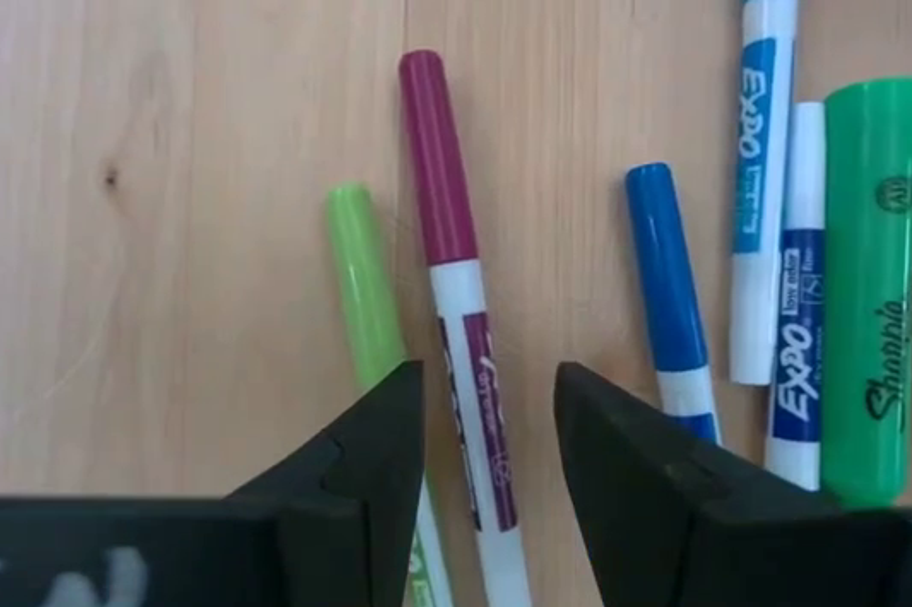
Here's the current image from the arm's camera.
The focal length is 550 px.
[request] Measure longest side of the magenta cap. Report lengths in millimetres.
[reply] 46
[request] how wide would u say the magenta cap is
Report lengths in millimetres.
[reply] 10
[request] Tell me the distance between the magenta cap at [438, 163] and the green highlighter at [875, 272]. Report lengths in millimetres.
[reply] 100
